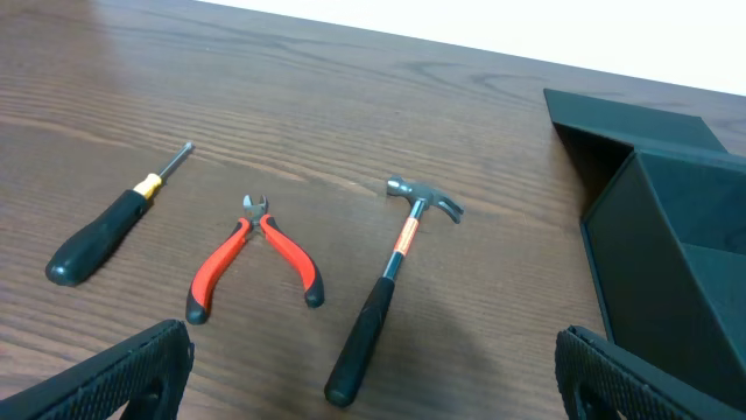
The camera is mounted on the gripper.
Is the hammer at column 421, row 194 within the 0.49 metres mark from the gripper's fingertips when measured in a straight line?
a: Yes
b: No
Answer: a: Yes
If the robot picked up the dark-handled screwdriver at column 82, row 256, would it need to carry it left or right to reach the hammer at column 421, row 194?
a: left
b: right
Answer: b: right
Would going 0.08 metres forward take the gripper's fingertips beyond the dark-handled screwdriver at column 82, row 256?
a: No
b: Yes
Answer: a: No
